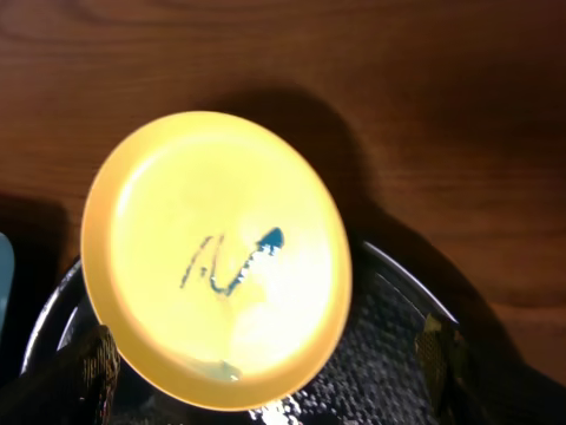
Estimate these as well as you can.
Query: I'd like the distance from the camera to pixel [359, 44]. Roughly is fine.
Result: 0.25 m
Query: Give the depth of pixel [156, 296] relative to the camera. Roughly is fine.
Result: 0.26 m
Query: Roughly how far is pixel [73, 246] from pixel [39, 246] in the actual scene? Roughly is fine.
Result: 0.04 m
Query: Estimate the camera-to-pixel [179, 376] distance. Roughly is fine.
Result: 0.25 m
